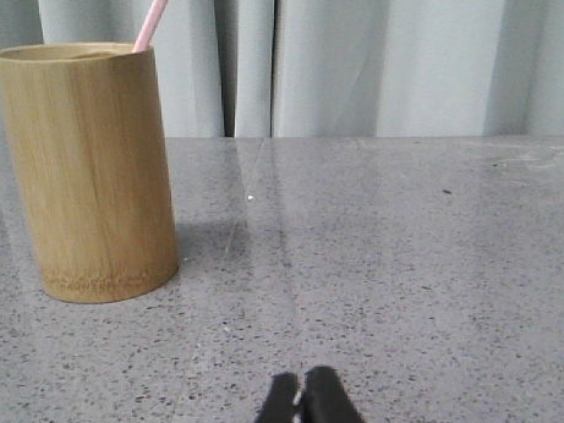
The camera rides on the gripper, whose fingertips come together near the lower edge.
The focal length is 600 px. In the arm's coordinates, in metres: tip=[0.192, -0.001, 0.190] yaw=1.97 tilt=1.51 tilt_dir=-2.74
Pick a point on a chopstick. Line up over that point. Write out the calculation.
Chopstick: at (155, 9)
Where the gripper would land: below the picture
Error right in the picture ≈ -0.073 m
Error up in the picture ≈ 0.241 m
Picture right, in the arm's axes = (cos(yaw), sin(yaw)) = (cos(1.97), sin(1.97)) = (-0.389, 0.921)
Picture up, in the arm's axes = (-sin(yaw), cos(yaw)) = (-0.921, -0.389)
Move = error right · picture right + error up · picture up = -0.073 · (-0.389, 0.921) + 0.241 · (-0.921, -0.389) = (-0.194, -0.161) m
Target = tip + move = (0.192, -0.001) + (-0.194, -0.161) = (-0.002, -0.162) m
Distance to move = √((-0.194)² + (-0.161)²) = 0.252 m
Lined up to begin with (within 0.02 m)? 0.252 ≥ 0.02, so no
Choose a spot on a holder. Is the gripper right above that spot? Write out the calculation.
Holder: at (87, 171)
Where the gripper would land: below the picture
Error right in the picture ≈ -0.110 m
Error up in the picture ≈ 0.196 m
Picture right, in the arm's axes = (cos(yaw), sin(yaw)) = (cos(1.97), sin(1.97)) = (-0.389, 0.921)
Picture up, in the arm's axes = (-sin(yaw), cos(yaw)) = (-0.921, -0.389)
Move = error right · picture right + error up · picture up = -0.110 · (-0.389, 0.921) + 0.196 · (-0.921, -0.389) = (-0.138, -0.178) m
Target = tip + move = (0.192, -0.001) + (-0.138, -0.178) = (0.054, -0.179) m
Distance to move = √((-0.138)² + (-0.178)²) = 0.225 m
Lined up (within 0.02 m)? 0.225 ≥ 0.02, so no
